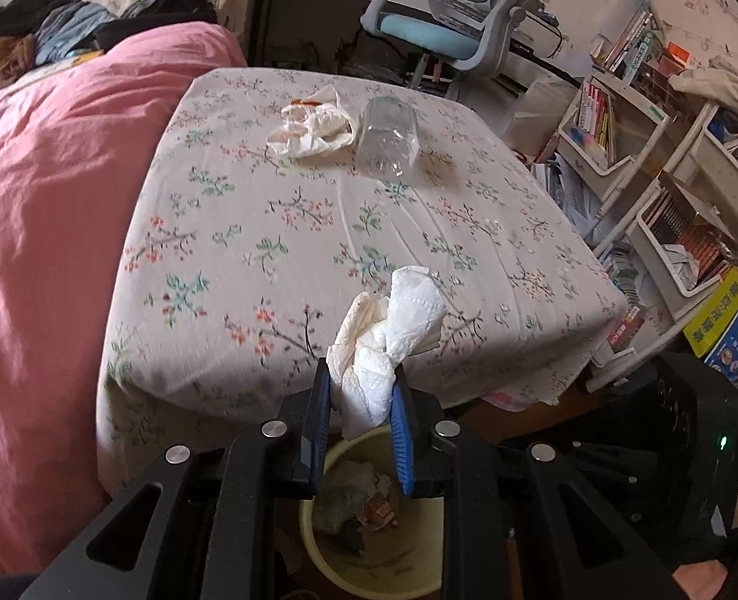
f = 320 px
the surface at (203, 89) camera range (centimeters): 32.3
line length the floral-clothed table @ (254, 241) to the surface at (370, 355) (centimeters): 14.3
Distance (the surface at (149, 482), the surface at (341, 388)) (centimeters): 6.9
